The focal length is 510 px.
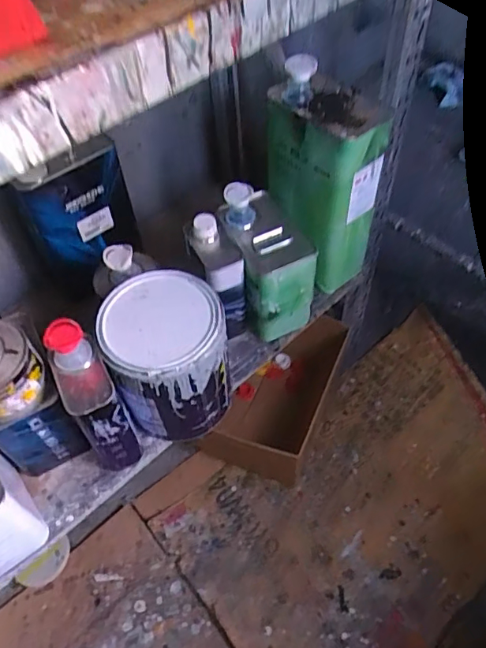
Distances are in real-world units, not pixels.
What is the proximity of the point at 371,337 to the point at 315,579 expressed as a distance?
25.25 inches

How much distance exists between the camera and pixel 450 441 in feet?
3.589

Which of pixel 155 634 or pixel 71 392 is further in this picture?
pixel 155 634

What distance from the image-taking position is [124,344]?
62.2 centimetres

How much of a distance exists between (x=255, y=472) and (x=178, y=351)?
0.566m

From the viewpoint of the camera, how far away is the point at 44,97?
34.9cm

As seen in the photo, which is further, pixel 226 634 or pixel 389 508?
pixel 389 508

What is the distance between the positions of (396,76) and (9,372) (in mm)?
589

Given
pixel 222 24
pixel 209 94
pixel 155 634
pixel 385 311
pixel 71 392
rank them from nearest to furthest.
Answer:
pixel 222 24 → pixel 71 392 → pixel 209 94 → pixel 155 634 → pixel 385 311

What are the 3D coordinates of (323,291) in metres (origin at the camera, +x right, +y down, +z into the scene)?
(0.139, -0.057, 0.880)

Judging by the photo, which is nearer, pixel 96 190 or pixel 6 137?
pixel 6 137

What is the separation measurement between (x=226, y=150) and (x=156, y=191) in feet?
0.537

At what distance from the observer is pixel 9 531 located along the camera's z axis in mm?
598

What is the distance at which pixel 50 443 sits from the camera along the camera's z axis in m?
0.685

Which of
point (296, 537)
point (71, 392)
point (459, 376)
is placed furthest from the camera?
point (459, 376)

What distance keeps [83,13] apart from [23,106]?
0.096m

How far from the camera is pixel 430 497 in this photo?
103.7cm

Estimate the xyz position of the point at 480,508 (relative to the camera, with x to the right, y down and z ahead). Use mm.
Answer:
(476, 369, 1018)

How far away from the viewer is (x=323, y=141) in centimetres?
71.0

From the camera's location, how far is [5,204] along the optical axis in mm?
738

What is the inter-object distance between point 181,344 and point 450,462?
2.441 ft

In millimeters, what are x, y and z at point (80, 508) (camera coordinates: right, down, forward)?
(-225, 255, 703)

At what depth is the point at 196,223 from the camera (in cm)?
72.6
